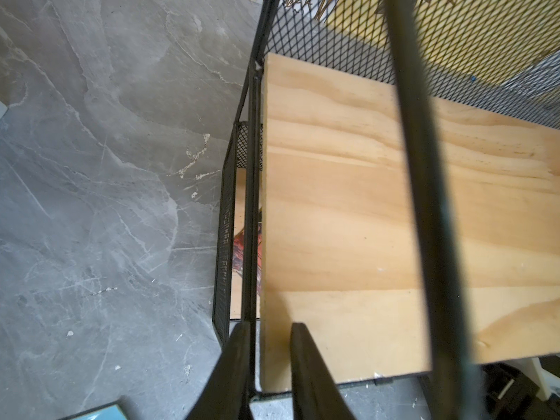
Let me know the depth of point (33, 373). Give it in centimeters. Maybe 18.6 centimeters.
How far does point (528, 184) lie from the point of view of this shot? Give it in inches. Looks like 6.9 inches.
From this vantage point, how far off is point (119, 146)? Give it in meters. It's about 0.239 meters away.
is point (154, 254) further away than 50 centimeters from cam No.
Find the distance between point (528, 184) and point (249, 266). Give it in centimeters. 20.5 centimeters or so.
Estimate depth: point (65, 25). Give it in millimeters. I'd estimate 242 millimeters.
